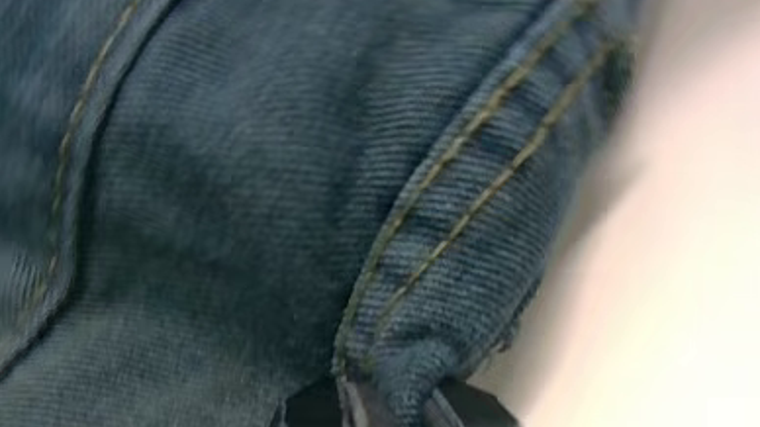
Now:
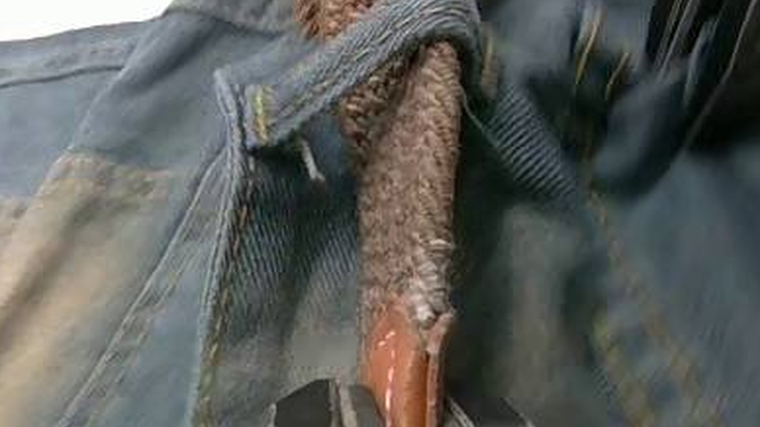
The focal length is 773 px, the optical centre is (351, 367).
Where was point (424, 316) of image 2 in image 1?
moved
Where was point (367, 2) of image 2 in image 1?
out of view
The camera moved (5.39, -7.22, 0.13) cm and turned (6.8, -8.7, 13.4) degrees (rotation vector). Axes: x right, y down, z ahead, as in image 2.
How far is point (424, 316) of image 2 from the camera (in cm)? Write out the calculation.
Match in image 1: it moved, so can't triangulate
Depth ~ 8.4 cm
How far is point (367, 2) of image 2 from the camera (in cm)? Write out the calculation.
Match in image 1: out of view, so can't triangulate
Depth ~ 12.3 cm
